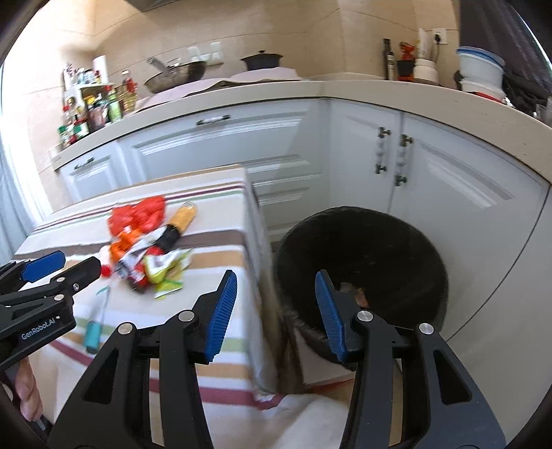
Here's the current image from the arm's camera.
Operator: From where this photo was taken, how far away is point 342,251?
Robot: ~16.6 inches.
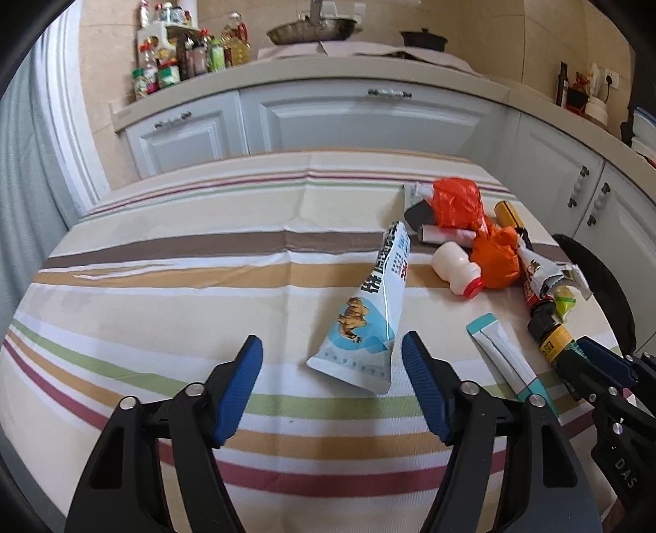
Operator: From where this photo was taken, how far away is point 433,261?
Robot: ~6.7 inches.
